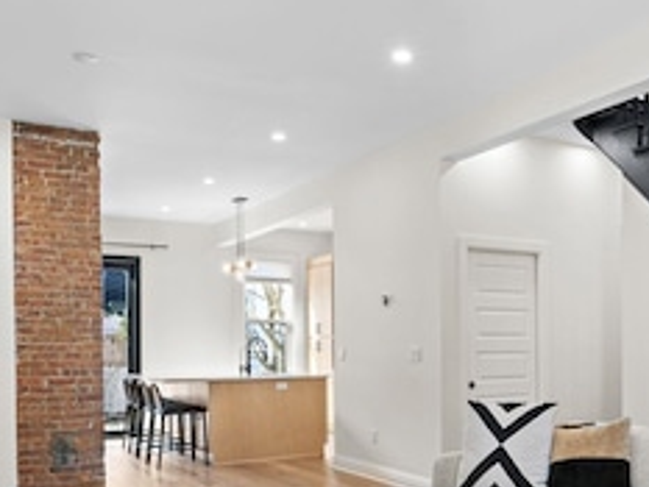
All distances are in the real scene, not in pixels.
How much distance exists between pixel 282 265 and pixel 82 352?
5217 millimetres

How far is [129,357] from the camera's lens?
36.3 ft

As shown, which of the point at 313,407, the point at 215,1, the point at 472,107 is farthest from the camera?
the point at 313,407

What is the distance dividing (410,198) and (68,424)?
3071 mm

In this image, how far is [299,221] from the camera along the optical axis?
9392 mm

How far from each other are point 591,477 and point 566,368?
11.3 ft

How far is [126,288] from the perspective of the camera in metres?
11.1

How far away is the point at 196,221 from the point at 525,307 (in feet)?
18.8

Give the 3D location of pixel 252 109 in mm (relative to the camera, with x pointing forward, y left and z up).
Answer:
(6175, 460, 907)

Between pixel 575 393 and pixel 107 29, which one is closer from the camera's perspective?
pixel 107 29

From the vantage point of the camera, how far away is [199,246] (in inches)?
450

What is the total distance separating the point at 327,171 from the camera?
8.09 meters

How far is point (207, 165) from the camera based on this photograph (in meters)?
8.05

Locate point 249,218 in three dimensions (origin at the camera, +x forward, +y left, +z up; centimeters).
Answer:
(1032, 83, 25)

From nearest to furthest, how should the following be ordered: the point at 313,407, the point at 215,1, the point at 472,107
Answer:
1. the point at 215,1
2. the point at 472,107
3. the point at 313,407

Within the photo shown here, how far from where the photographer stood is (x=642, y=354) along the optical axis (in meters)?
5.53

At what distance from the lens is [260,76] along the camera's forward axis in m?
5.45

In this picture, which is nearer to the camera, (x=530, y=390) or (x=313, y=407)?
(x=530, y=390)

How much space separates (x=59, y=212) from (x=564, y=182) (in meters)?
3.99

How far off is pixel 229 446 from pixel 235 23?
4.38 metres

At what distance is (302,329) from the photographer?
11452mm

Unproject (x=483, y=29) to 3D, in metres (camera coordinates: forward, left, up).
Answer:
(4.50, -0.87, 1.12)

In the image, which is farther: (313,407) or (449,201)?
(313,407)
